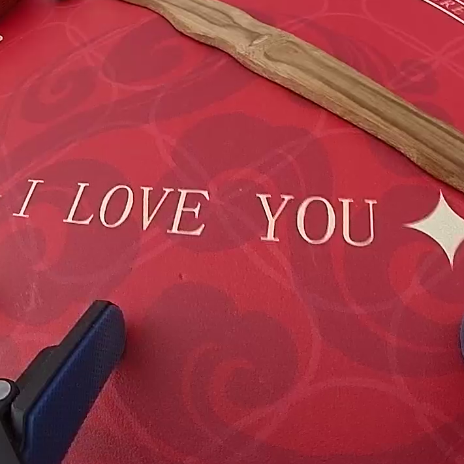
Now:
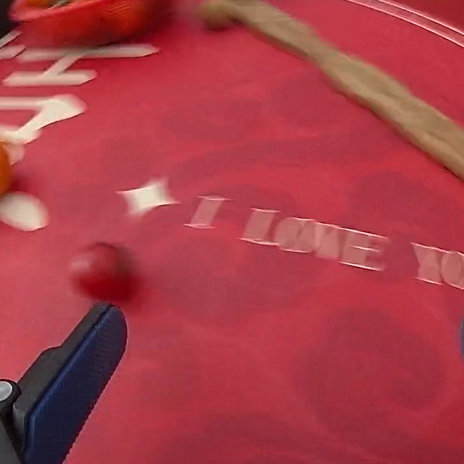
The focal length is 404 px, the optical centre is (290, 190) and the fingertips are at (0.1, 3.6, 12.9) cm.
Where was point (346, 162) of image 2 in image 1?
[180, 113]
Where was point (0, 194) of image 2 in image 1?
out of view
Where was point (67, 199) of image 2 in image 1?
out of view
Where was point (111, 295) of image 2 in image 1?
out of view
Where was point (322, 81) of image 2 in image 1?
[164, 28]
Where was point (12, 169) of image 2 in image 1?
out of view
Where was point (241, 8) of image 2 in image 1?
out of view
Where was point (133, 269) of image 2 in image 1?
out of view
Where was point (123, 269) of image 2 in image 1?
out of view
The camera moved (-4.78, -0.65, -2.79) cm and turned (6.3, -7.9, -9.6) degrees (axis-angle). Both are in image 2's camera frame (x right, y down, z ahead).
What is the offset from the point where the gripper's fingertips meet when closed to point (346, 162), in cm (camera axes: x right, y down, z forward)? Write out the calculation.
Same point in image 1: (180, 113)
Lens distortion: small
Without the rotation = (180, 113) rotated by (-6.3, 7.9, 9.6) degrees = (249, 148)
Disparity in x = 249 − 346 = -97 px
Pixels from centre = 249 − 290 = -41 px
Depth = (focal length × move right − pixels from centre × move ahead) / disparity = (404 × (-4.78) − (-41) × (-2.79)) / (-97) = (-1931.12 − 114.39) / (-97) = -2045.51 / (-97) = 21.1 cm
Right of the camera = (x − centre x) × depth / focal length = (346 − 290) × 21.1 / 404 = 2.9 cm
Down from the camera = (y − centre y) × depth / focal length = (162 − 190) × 21.1 / 404 = -1.5 cm
From the fingertips = (right, down, depth) − fingertips = (2.9, -1.5, 21.1) − (0.1, 3.6, 12.9) = (2.8, -5.1, 8.2) cm
If I closed now, would that point be between the fingertips? no
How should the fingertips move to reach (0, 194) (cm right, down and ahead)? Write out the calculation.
Same point in image 1: out of view, so can't triangulate
Estimated depth ≈ 17.7 cm
Right of the camera ≈ -15.7 cm
Down from the camera ≈ 0.2 cm
From the fingertips = (right, down, depth) − fingertips = (-15.7, 0.2, 17.7) − (0.1, 3.6, 12.9) = (-15.8, -3.4, 4.8) cm
If I closed now, would that point be between the fingertips? no
